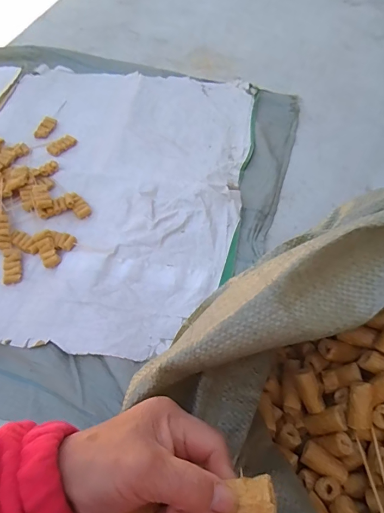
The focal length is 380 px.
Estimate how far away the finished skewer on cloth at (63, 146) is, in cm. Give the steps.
Edge pixels: (48, 153), (74, 138)
Real size: about 9.6 cm
Size in pixels = sqrt((74 - 48)^2 + (153 - 138)^2) = 30 px
Distance from the camera = focal length * real size / size in pixels = 380 * 9.6 / 30 = 121.6 cm
